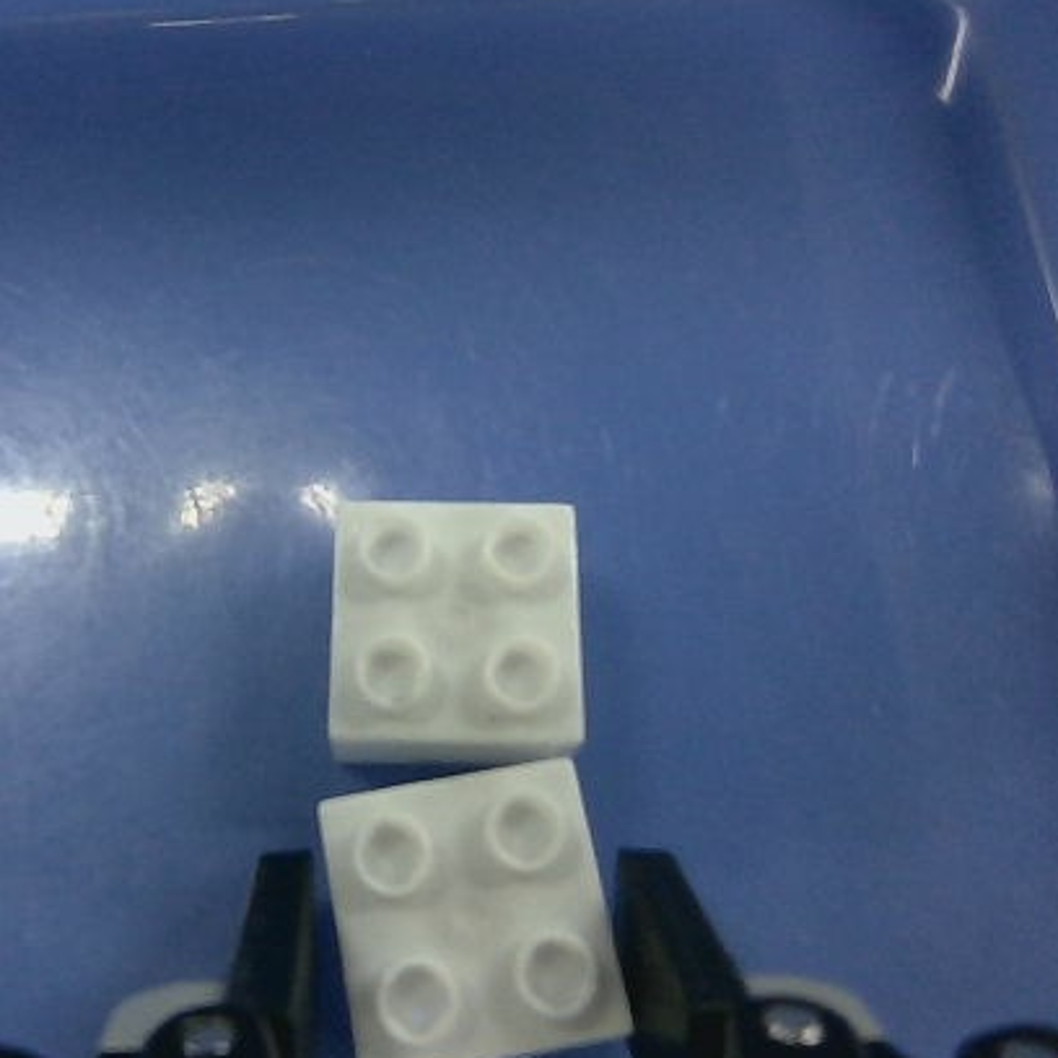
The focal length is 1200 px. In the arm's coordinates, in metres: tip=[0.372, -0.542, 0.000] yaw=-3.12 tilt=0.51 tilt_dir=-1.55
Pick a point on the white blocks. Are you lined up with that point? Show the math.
White blocks: at (460, 678)
Going straight down, the gripper lands at: (467, 932)
Gap right in the picture: about -0.001 m
Gap up in the picture: about 0.028 m
Picture right, in the arm's axes = (cos(yaw), sin(yaw)) = (cos(-3.12), sin(-3.12)) = (-1.000, -0.022)
Picture up, in the arm's axes = (-sin(yaw), cos(yaw)) = (0.022, -1.000)
Move = gap right * picture right + gap up * picture up = -0.001 * (-1.000, -0.022) + 0.028 * (0.022, -1.000) = (0.002, -0.028) m
Goal = tip + move = (0.372, -0.542) + (0.002, -0.028) = (0.374, -0.570) m
Length of the move = sqrt(0.002^2 + (-0.028)^2) = 0.028 m
Lined up (within 0.02 m)? 0.028 >= 0.02, so no
